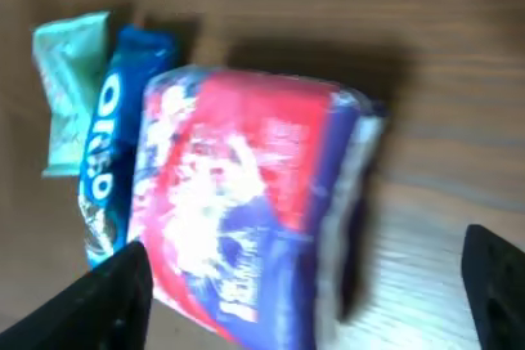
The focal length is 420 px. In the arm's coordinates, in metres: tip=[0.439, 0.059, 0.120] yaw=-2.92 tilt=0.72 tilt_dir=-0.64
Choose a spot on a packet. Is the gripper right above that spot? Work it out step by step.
Packet: pixel (256, 144)
Spot straight below the gripper: (425, 209)
Error right in the picture ≈ -0.064 m
Error up in the picture ≈ 0.031 m
Picture right, in the arm's axes = (cos(yaw), sin(yaw)) = (cos(-2.92), sin(-2.92)) = (-0.976, -0.220)
Picture up, in the arm's axes = (-sin(yaw), cos(yaw)) = (0.220, -0.976)
Move = error right * picture right + error up * picture up = -0.064 * (-0.976, -0.220) + 0.031 * (0.220, -0.976) = (0.069, -0.016) m
Target = tip + move = (0.439, 0.059) + (0.069, -0.016) = (0.508, 0.043) m
Distance to move = sqrt(0.069^2 + (-0.016)^2) = 0.071 m
Lined up (within 0.02 m)? 0.071 >= 0.02, so no
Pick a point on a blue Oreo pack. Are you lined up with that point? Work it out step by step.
Blue Oreo pack: pixel (146, 55)
Spot straight below the gripper: (425, 209)
Error right in the picture ≈ -0.170 m
Error up in the picture ≈ 0.091 m
Picture right, in the arm's axes = (cos(yaw), sin(yaw)) = (cos(-2.92), sin(-2.92)) = (-0.976, -0.220)
Picture up, in the arm's axes = (-sin(yaw), cos(yaw)) = (0.220, -0.976)
Move = error right * picture right + error up * picture up = -0.170 * (-0.976, -0.220) + 0.091 * (0.220, -0.976) = (0.186, -0.051) m
Target = tip + move = (0.439, 0.059) + (0.186, -0.051) = (0.625, 0.008) m
Distance to move = sqrt(0.186^2 + (-0.051)^2) = 0.193 m
Lined up (within 0.02 m)? 0.193 >= 0.02, so no
